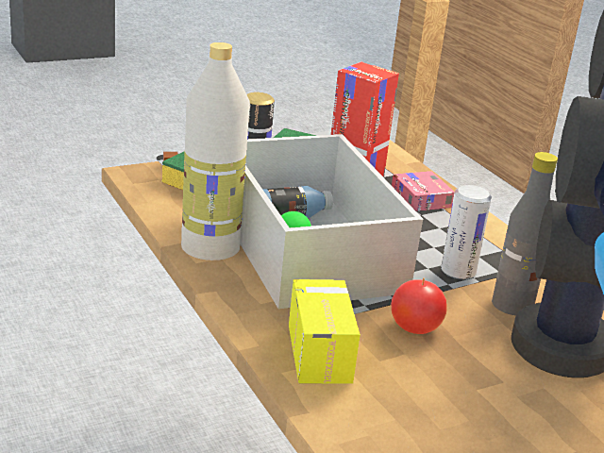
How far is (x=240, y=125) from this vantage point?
1.33m

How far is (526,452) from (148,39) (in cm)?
363.3

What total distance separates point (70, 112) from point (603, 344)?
269.1 centimetres

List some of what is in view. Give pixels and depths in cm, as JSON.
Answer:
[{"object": "can", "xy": [465, 232], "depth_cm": 138.5}, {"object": "bottle", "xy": [299, 200], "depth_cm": 151.3}]

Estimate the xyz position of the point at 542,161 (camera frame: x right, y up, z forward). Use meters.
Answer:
(0.314, 0.085, 1.263)

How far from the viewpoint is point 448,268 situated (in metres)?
1.42

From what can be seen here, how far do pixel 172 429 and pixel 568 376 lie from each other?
1.06 m

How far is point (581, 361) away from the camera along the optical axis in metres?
1.22

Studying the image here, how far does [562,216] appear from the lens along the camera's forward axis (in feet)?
3.87

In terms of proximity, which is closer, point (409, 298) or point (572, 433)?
point (572, 433)

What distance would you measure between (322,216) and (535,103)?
5.916 feet

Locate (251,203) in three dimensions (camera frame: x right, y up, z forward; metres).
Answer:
(-0.073, 0.033, 1.389)

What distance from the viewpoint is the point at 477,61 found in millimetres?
3400

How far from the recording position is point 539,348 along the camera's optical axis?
4.036ft

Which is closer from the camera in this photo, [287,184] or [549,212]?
[549,212]

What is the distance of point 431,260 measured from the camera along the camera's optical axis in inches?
57.96

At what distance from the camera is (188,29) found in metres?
4.60
